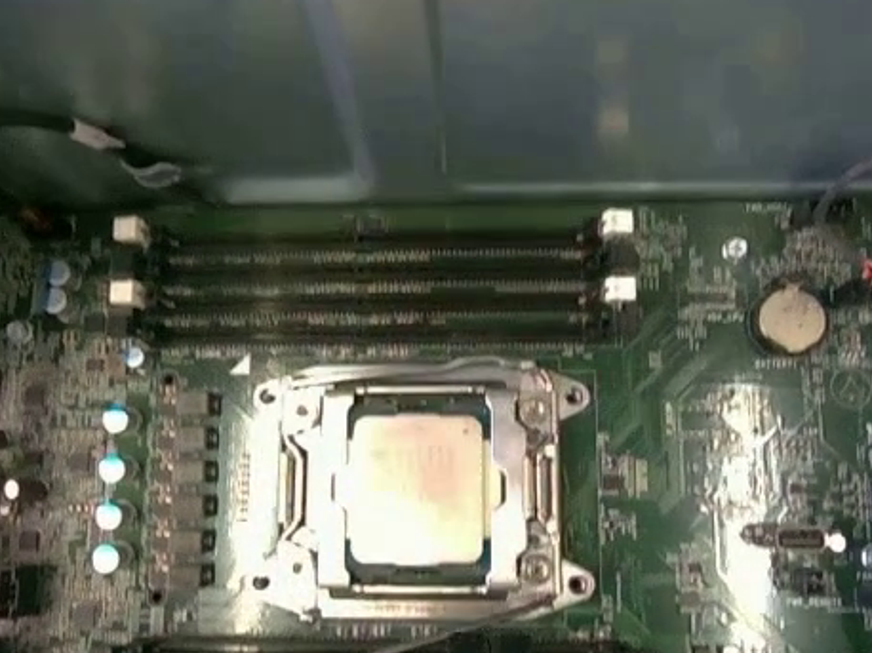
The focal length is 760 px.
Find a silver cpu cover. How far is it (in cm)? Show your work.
Pixel: (404, 488)
Edge pixels: (249, 495), (557, 486)
Span in pixels = √((557 − 249)² + (495 − 486)²) = 308 px
Real span ≈ 9.3 cm
Distance from the camera = focal length × real span ÷ span in pixels = 760 × 9.3 ÷ 308 = 22.9 cm
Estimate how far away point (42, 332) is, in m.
0.24
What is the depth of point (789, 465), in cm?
22.6
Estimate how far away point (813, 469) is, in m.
0.23
